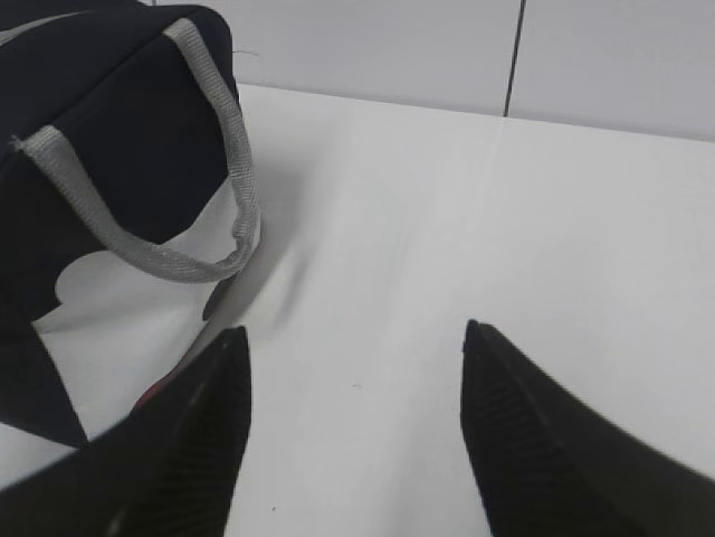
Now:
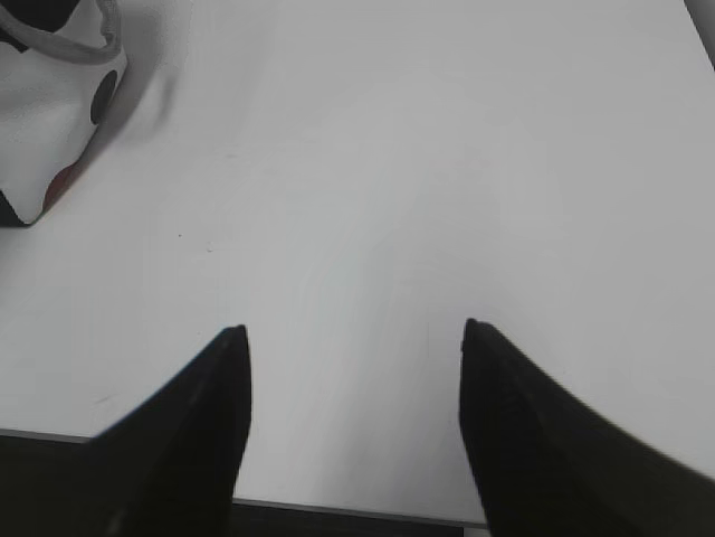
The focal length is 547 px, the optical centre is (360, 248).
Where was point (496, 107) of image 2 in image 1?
out of view
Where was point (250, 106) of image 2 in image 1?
[389, 315]
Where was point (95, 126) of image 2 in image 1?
[206, 322]
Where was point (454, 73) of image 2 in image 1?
[665, 306]
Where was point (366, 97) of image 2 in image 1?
[540, 326]
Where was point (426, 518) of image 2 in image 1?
out of view
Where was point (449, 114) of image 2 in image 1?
[661, 373]
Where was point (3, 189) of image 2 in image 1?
[79, 413]
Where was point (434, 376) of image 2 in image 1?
out of view
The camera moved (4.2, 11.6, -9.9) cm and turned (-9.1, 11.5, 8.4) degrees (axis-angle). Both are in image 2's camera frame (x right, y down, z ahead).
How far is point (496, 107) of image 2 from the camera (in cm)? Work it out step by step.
Same point in image 1: out of view, so can't triangulate
Estimated depth ≈ 49.2 cm
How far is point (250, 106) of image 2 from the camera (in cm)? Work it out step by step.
Same point in image 1: (389, 315)
Lens distortion: small
Without the rotation = (389, 315) rotated by (9.1, -11.5, -8.4) degrees = (282, 231)
Shift in y = 231 − 106 = 125 px
Pixels from centre = 231 − 248 = -17 px
Depth = (focal length × move down − pixels from centre × move ahead) ÷ shift = (547 × 11.6 − (-17) × (-9.9)) ÷ 125 = (6345.2 − 168.3) ÷ 125 = 6176.9 ÷ 125 = 49.4 cm
